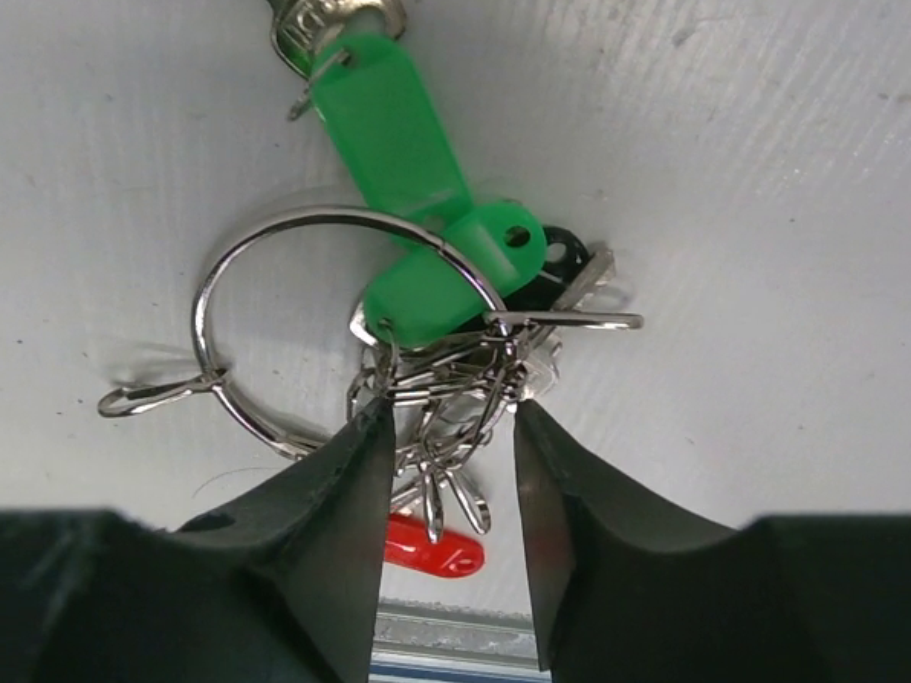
The gap from the gripper tips to the red-capped key located at (456,555) is around 8.3 centimetres.
